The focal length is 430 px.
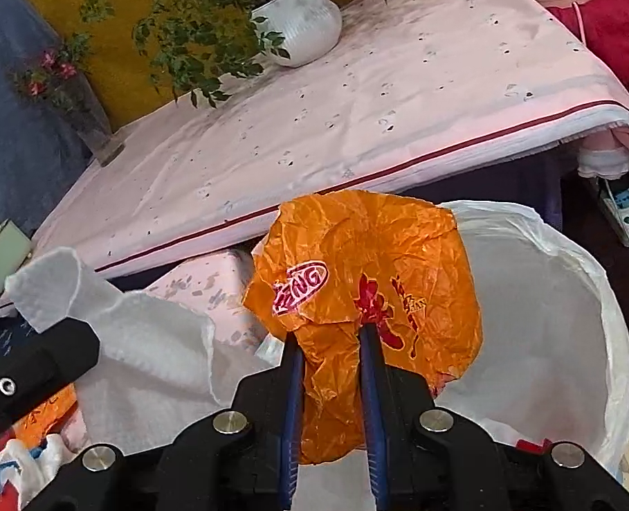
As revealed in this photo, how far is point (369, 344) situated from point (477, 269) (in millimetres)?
235

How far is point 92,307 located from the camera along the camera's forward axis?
0.131 m

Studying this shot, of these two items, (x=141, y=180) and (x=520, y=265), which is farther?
(x=141, y=180)

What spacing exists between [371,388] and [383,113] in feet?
1.281

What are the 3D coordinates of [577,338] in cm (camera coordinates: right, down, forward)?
(18.6, 6.2, 26.0)

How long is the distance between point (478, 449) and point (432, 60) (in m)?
0.507

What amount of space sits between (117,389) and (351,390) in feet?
0.261

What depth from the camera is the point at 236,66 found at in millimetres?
711

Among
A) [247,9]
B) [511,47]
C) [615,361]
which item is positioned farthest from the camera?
[247,9]

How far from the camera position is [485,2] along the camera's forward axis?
0.513 meters

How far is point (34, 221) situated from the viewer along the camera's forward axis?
1.129 meters

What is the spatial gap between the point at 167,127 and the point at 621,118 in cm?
96.0

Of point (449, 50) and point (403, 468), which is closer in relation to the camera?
point (403, 468)

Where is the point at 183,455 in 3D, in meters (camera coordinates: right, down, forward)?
(-0.024, 0.036, 0.069)

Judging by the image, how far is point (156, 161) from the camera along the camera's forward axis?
0.807m

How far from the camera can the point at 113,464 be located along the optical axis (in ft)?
0.215

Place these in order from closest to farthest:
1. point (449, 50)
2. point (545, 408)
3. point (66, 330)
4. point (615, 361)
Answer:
point (66, 330) → point (615, 361) → point (545, 408) → point (449, 50)

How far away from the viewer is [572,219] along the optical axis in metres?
0.556

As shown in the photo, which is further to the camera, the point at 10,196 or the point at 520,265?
the point at 10,196

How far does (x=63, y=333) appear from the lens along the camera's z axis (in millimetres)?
119

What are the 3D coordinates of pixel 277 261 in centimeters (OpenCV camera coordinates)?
(-1.0, 0.2, 11.8)

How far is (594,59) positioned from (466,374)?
1.101 ft

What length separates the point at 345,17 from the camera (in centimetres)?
81.9
